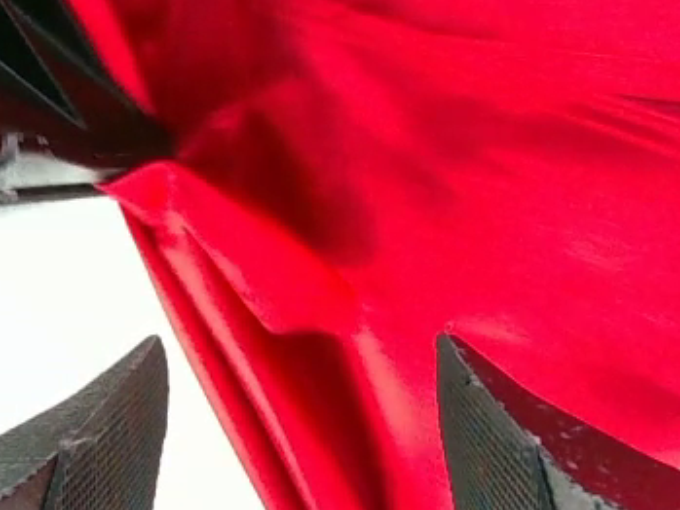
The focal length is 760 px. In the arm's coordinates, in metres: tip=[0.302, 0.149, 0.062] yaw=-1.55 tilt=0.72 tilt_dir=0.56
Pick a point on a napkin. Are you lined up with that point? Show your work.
Napkin: at (566, 74)
Spot straight below the gripper: (382, 285)
Error right in the image: about 0.041 m
Error up in the image: about 0.052 m
Image right, in the arm's axes = (cos(yaw), sin(yaw)) = (cos(-1.55), sin(-1.55)) = (0.021, -1.000)
Image up, in the arm's axes = (-sin(yaw), cos(yaw)) = (1.000, 0.021)
Move = error right * image right + error up * image up = 0.041 * (0.021, -1.000) + 0.052 * (1.000, 0.021) = (0.053, -0.040) m
New position = tip + move = (0.302, 0.149) + (0.053, -0.040) = (0.355, 0.109) m
Distance to move = sqrt(0.053^2 + (-0.040)^2) = 0.066 m
Lined up (within 0.02 m)? 0.066 >= 0.02, so no
